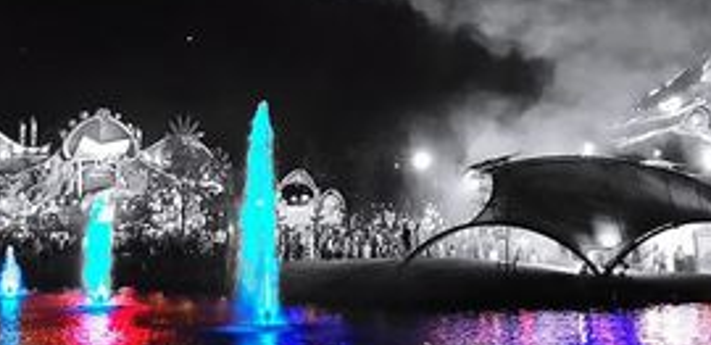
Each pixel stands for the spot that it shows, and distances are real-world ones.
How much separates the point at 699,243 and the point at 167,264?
20766mm

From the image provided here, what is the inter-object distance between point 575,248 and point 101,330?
16836 millimetres

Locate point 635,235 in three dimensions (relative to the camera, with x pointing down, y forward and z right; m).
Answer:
(2.05, 43.70, 9.15)

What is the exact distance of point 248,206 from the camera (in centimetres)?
4457

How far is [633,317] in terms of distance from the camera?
3378 cm

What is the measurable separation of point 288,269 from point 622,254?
12676 millimetres

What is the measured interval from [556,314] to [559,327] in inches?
156

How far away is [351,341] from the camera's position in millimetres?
28738

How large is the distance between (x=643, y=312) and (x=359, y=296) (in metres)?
9.15

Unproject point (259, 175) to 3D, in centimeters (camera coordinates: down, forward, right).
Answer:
(8, 4433, -322)

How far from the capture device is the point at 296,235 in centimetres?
7296

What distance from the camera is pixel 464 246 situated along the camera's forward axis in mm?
62841

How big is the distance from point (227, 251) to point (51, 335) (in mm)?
24977

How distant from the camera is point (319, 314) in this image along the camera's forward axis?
36748 mm

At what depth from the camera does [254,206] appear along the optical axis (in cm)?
4401

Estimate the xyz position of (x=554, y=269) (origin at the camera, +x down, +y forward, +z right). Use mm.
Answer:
(3267, 45115, 6697)

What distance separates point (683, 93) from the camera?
185 feet

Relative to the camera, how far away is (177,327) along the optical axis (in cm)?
3302
